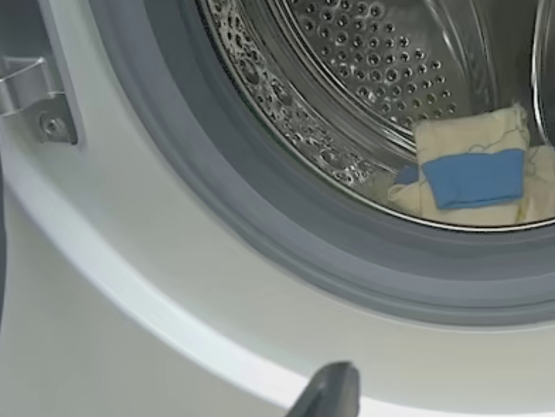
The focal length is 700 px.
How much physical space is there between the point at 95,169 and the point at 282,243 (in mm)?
99

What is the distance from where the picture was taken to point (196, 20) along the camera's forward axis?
0.377 m

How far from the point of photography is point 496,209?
0.455 metres

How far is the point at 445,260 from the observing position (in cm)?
37.3

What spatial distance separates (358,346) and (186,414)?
120mm

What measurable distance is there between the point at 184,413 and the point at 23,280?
11.7 centimetres

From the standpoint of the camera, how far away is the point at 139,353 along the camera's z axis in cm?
43.0

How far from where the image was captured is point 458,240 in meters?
0.384

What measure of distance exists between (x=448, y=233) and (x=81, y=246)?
7.75 inches

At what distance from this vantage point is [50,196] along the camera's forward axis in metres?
0.406

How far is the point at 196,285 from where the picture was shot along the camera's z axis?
1.352ft

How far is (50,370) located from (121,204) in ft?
0.435

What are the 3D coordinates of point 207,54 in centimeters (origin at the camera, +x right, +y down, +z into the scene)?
(-3.2, -7.7, 38.4)

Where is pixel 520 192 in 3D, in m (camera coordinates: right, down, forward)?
(0.160, -0.013, 0.449)

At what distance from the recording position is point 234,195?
0.375m

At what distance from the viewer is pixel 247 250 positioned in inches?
15.39

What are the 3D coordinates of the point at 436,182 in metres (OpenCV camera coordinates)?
(0.104, -0.018, 0.458)
